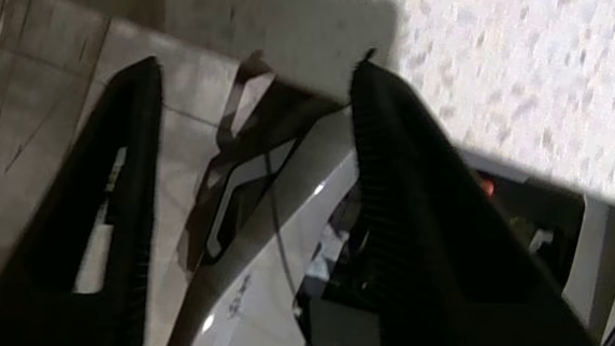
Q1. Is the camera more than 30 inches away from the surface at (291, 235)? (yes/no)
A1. Yes.

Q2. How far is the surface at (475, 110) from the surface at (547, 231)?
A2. I'd say 32.3 inches.

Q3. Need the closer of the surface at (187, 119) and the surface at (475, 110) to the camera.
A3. The surface at (475, 110) is nearer.

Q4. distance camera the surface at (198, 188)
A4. It's about 46.9 inches away.

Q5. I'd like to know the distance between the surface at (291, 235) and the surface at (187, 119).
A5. I'd say 12.2 inches.

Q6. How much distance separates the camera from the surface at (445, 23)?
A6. Approximately 7.3 inches.

